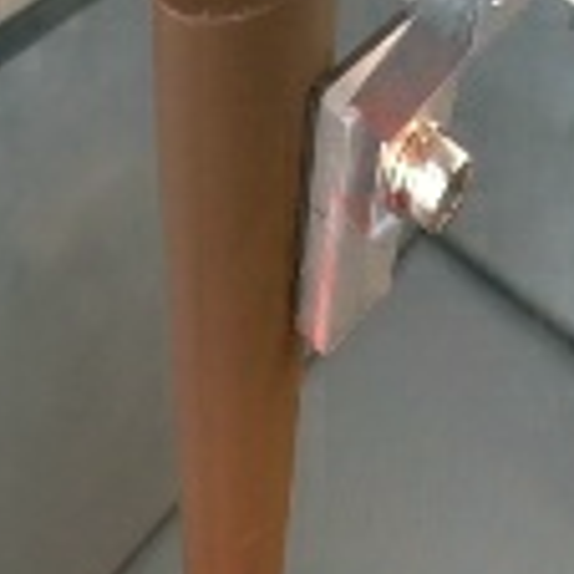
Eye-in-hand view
The camera is separated from the surface at (485, 353) by 22 inches.
The surface at (154, 510) appears at a camera distance of 18 inches.
The distance from the camera to the surface at (33, 180) is 17 inches.
Between the surface at (317, 276) and the surface at (134, 93), the one closer to the camera is the surface at (317, 276).
The camera sees the surface at (134, 266) at a depth of 18 inches.
